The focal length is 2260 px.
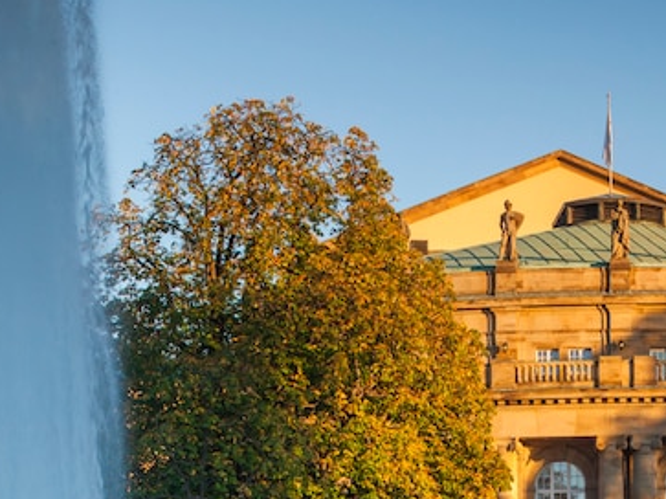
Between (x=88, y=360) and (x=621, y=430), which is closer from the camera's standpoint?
(x=88, y=360)

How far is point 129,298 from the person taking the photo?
56748mm

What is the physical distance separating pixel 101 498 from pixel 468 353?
2372cm

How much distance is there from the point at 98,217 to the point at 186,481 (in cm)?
1328

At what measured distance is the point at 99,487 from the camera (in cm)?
3654

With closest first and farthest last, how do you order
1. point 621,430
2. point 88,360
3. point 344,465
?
point 88,360 < point 344,465 < point 621,430

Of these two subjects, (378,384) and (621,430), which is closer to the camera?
(378,384)

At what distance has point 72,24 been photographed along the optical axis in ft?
124

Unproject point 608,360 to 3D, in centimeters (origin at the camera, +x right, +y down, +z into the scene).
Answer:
(968, 390, 7900)

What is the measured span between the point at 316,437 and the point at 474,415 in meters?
5.93

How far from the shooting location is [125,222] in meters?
57.2

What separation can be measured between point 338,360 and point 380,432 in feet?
7.04

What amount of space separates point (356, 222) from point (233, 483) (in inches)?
299

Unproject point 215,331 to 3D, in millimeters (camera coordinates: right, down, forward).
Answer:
(-2898, 2027, 56195)

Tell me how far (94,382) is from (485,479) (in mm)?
22206

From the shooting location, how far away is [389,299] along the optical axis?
182ft

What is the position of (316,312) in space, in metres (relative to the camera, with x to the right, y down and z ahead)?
(-0.40, 1.54, 54.98)

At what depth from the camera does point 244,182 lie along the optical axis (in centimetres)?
5647

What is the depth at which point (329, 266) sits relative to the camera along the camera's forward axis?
55153 mm

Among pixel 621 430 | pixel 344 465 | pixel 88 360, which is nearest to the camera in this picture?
pixel 88 360

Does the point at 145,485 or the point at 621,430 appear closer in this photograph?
the point at 145,485

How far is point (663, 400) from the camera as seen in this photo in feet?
259

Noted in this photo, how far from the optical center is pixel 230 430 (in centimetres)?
5426
